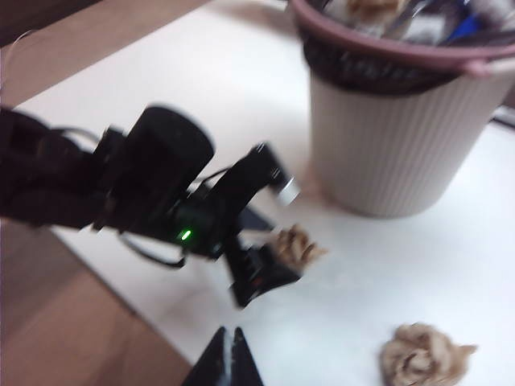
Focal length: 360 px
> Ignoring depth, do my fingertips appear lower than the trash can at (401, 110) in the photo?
Yes.
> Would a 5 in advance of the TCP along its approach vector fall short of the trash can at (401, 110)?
Yes
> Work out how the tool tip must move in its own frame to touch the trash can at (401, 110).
The gripper should go 125 mm right, 26 mm down and 251 mm forward.
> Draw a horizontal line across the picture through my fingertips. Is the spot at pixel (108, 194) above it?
Yes.
